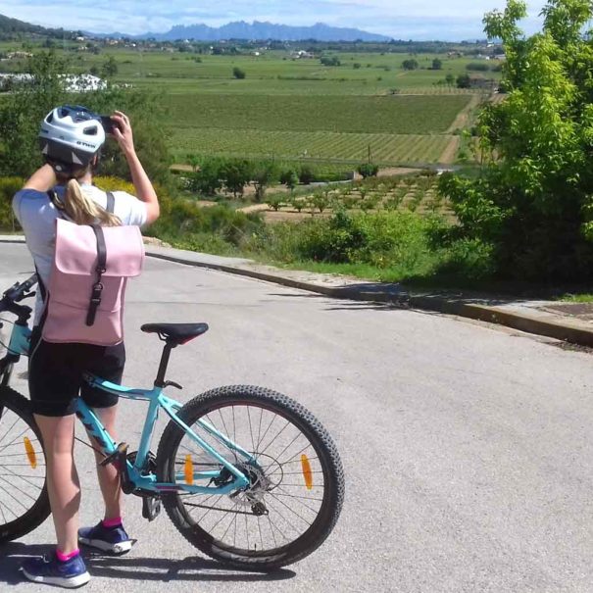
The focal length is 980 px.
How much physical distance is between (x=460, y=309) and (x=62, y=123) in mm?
8256

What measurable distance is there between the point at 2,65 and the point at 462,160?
5657 cm

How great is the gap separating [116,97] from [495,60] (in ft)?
143

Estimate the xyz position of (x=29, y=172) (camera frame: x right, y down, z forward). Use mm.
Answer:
(-12827, -5989, 47125)

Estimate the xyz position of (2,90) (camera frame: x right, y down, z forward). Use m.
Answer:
(-15.14, -10.60, 50.44)

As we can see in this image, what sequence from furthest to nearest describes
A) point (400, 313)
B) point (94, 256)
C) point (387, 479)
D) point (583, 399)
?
1. point (400, 313)
2. point (583, 399)
3. point (387, 479)
4. point (94, 256)

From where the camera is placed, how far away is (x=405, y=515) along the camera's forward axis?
15.3ft

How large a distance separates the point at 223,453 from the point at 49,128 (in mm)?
1443

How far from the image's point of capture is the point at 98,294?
3.53 meters

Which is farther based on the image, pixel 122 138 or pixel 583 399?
pixel 583 399

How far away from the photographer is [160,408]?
4332mm

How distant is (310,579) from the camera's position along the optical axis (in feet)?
13.1

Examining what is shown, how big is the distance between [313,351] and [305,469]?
4.96m

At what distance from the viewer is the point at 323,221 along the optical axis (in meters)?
24.5

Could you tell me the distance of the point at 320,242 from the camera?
21609 millimetres

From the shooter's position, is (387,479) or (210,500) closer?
(210,500)

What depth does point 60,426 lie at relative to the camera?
12.4 feet

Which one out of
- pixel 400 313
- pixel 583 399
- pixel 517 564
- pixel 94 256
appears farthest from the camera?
pixel 400 313

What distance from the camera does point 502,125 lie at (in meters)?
12.9

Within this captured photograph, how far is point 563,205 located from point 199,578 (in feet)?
30.4

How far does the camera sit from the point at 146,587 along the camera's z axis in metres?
3.91

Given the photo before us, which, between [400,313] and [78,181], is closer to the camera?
[78,181]

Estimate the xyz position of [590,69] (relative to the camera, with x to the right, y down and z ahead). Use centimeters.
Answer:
(380, -294, 1267)
